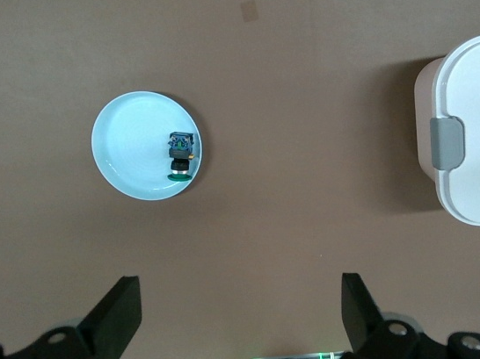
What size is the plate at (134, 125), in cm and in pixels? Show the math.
True size ≈ 18.5 cm
Opposite edges: (91, 145), (201, 145)
Size in the image = 201 - 91 = 110 px
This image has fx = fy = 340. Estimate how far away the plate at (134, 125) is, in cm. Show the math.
Depth = focal length * true size / size in the image = 340 * 18.5 / 110 = 57.2 cm
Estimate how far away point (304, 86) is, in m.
0.548
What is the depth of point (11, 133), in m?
0.584
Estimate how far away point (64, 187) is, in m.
0.602
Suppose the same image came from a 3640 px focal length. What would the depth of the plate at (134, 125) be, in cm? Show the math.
Depth = focal length * true size / size in the image = 3640 * 18.5 / 110 = 612.2 cm
